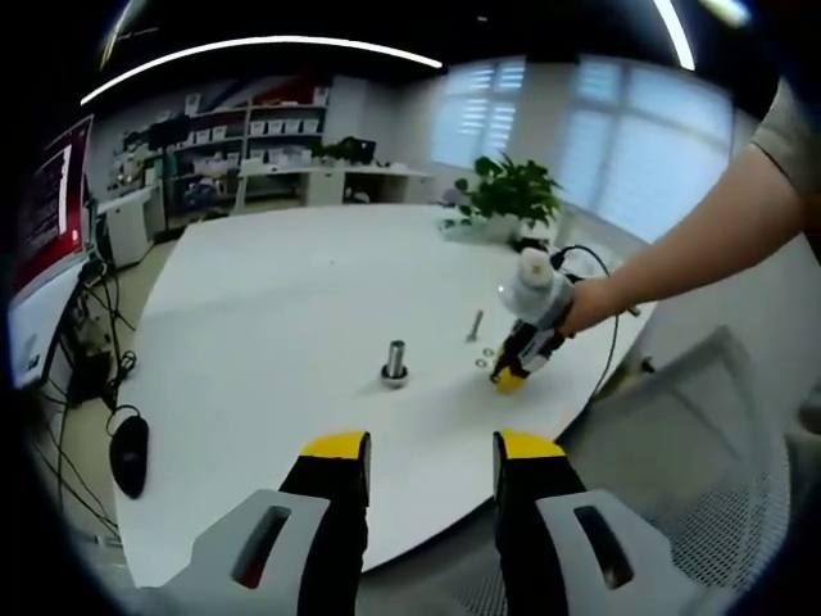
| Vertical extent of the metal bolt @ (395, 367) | 6.6 centimetres |
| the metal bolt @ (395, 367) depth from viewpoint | 34.2 centimetres |
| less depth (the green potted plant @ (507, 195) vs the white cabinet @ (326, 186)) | the green potted plant |
